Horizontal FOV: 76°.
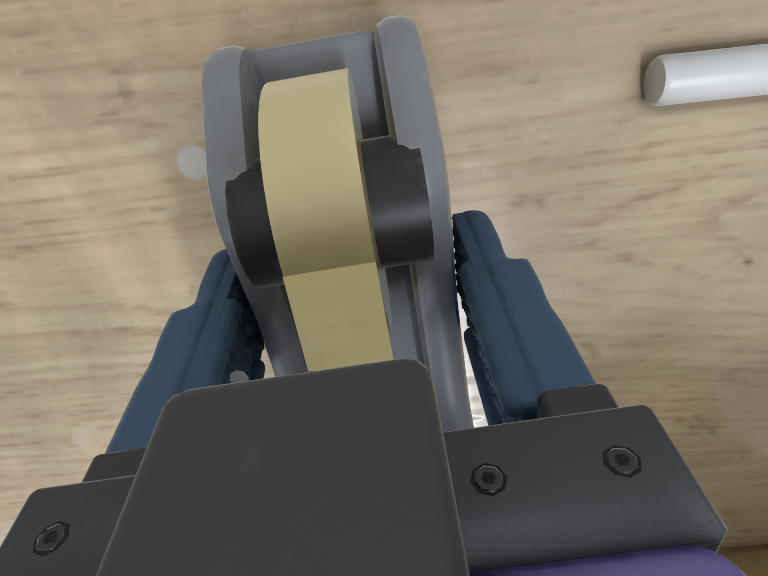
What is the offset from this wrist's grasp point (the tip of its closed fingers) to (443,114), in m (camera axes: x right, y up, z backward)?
(0.033, 0.063, -0.041)

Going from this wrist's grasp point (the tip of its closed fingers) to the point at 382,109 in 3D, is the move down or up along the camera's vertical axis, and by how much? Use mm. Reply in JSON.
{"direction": "up", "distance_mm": 43}

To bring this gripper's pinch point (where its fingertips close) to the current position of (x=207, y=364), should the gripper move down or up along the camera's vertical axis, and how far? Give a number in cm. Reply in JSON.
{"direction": "down", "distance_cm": 2.4}

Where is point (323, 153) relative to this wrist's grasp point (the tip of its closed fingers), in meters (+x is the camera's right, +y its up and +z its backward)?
(-0.003, 0.020, 0.062)

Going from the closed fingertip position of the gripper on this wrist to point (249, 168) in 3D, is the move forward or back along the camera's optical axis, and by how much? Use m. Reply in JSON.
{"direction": "back", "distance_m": 0.040}

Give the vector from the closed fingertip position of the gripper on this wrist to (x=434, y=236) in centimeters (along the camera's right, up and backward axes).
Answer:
(2.2, 0.6, 3.4)

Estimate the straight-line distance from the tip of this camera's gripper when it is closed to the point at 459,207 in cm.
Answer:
7.1

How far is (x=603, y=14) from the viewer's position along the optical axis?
19.0 centimetres

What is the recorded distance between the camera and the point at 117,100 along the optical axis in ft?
0.649

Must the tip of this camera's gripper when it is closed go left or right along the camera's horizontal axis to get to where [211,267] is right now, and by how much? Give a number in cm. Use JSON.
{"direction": "left", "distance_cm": 4.1}

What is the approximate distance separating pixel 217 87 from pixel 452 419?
0.113 metres

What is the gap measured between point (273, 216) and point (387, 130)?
0.191 ft

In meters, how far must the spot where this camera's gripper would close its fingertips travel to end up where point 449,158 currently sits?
0.075

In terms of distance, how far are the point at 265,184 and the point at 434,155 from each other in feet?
0.134

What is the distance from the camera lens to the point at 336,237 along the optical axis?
97 mm

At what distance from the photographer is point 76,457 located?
24.0 centimetres

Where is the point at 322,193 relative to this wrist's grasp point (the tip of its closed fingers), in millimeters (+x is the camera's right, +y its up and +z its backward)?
(-3, 12, 62)

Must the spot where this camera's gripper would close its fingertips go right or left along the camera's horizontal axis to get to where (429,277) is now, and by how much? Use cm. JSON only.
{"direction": "right", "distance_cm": 2.1}

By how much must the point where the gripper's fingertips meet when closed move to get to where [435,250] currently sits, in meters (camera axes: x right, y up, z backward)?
(0.022, 0.003, 0.032)

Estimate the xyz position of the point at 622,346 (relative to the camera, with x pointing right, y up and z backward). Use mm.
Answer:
(109, -27, -225)
